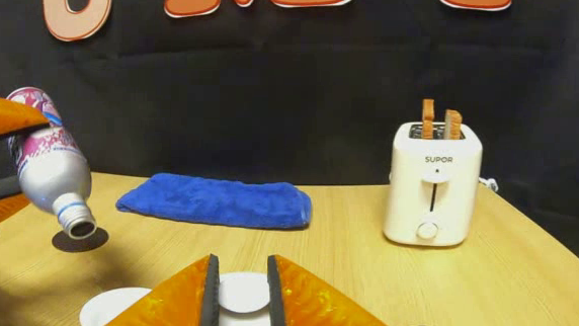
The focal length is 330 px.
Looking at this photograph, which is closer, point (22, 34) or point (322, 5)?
point (322, 5)

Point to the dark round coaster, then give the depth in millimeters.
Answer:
(80, 245), 399 millimeters

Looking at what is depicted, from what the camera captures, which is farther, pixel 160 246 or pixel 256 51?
pixel 256 51

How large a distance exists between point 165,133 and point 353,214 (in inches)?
16.55

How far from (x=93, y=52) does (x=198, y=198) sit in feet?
1.474

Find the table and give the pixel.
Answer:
[499,312]

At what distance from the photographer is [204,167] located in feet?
2.164

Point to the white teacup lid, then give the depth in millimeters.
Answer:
(244, 293), 125 millimeters

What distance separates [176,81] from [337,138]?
0.338 meters

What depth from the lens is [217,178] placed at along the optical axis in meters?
0.668

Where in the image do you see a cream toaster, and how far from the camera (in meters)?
(433, 185), 0.357 meters

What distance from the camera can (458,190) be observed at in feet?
1.139

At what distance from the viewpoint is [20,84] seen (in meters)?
0.658

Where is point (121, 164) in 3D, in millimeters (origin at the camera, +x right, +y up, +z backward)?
(-395, -14, -696)

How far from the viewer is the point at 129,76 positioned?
0.602 m

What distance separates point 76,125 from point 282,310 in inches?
31.10

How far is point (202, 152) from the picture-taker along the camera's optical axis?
64.7 centimetres

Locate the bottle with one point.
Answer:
(52,165)

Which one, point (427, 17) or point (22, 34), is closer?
point (427, 17)

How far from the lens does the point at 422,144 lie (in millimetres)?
365

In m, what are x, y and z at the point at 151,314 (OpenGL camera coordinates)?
(-0.045, -0.063, -0.096)

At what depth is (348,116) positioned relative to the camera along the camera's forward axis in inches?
22.27

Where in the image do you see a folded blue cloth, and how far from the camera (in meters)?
(216, 200), 0.553 meters
